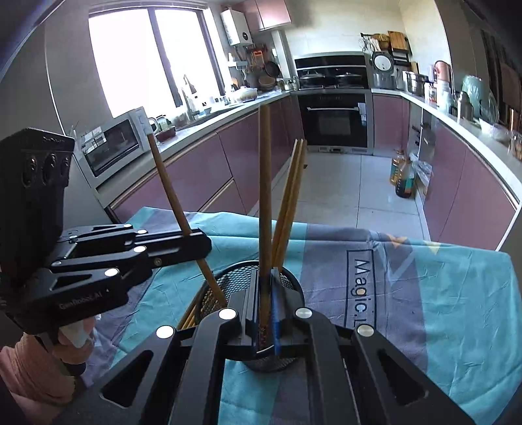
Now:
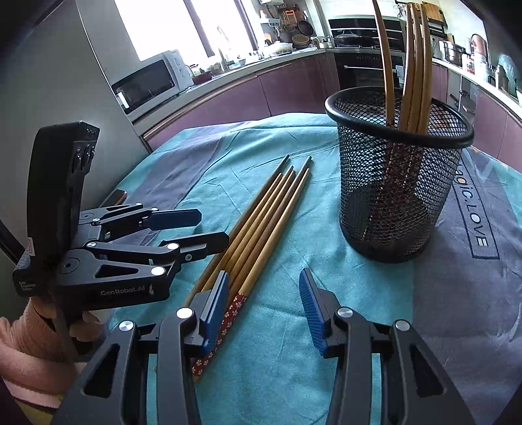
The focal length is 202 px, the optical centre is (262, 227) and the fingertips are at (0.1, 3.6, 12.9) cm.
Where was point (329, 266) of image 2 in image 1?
[226, 368]
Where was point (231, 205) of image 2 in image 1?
[171, 315]
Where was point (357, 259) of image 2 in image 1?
[242, 367]
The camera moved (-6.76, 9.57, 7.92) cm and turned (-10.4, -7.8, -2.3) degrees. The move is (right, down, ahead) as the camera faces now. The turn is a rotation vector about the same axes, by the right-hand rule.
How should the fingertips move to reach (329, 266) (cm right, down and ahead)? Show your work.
Same point in image 1: (226, 368)
Lens distortion: too large to triangulate
Estimated depth ~ 13.4 cm
Right of the camera ~ 4.6 cm
Down from the camera ~ 2.8 cm
From the fingertips = (right, down, depth) - fingertips = (4.6, 2.8, 13.4) - (0.1, 3.6, 12.9) = (4.5, -0.8, 0.5) cm
Would the fingertips close on that exact spot? maybe
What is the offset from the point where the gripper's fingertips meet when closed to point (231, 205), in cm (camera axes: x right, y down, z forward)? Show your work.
Same point in image 1: (171, 315)
Lens distortion: too large to triangulate
Estimated depth ~ 20.5 cm
Right of the camera = (x - centre x) * depth / focal length = (231 - 262) * 20.5 / 202 = -3.1 cm
Down from the camera = (y - centre y) * depth / focal length = (205 - 227) * 20.5 / 202 = -2.2 cm
From the fingertips = (right, down, depth) - fingertips = (-3.1, -2.2, 20.5) - (0.1, 3.6, 12.9) = (-3.2, -5.8, 7.6) cm
Would the fingertips close on that exact spot? no
